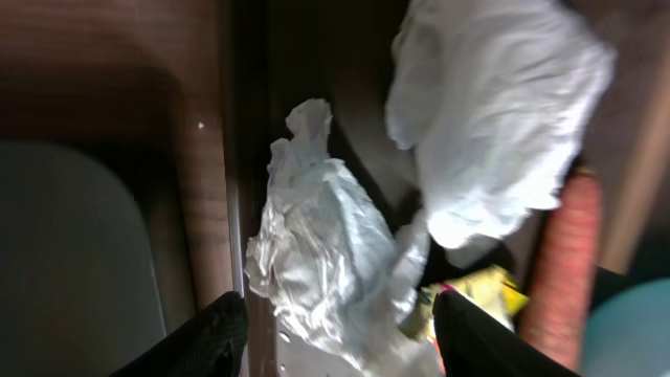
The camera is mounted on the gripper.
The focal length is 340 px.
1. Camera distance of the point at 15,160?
0.129 metres
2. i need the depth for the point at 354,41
0.125 metres
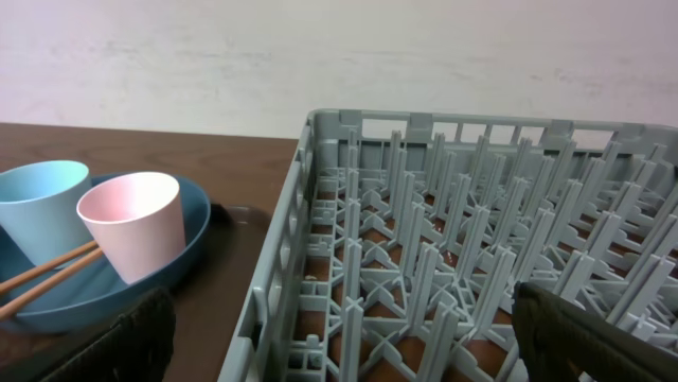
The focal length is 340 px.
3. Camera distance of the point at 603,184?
0.464 metres
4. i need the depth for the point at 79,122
0.629 metres
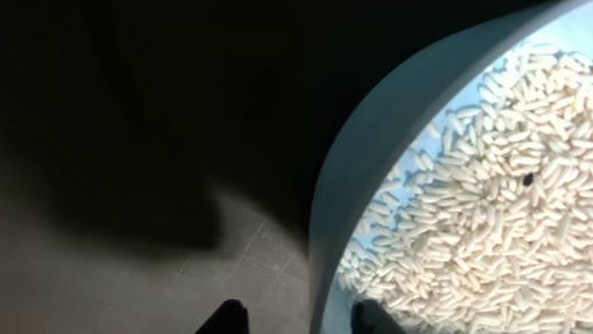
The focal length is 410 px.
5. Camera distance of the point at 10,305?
0.103 metres
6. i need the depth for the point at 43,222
0.097 metres
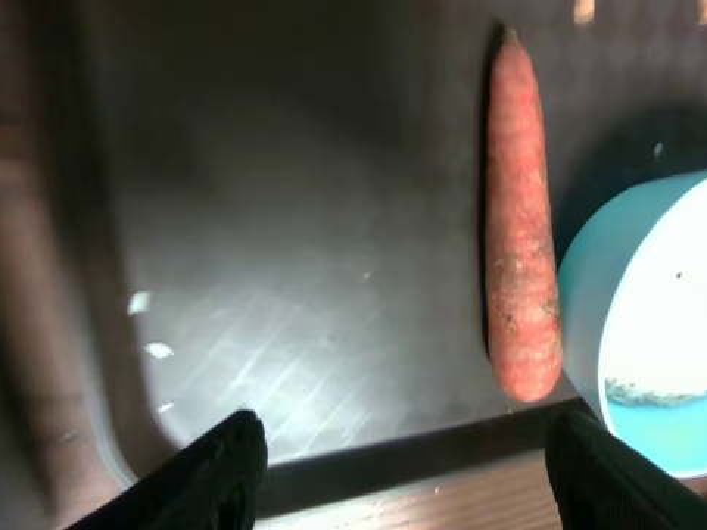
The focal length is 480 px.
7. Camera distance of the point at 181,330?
0.162 metres
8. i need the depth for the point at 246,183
0.156 metres
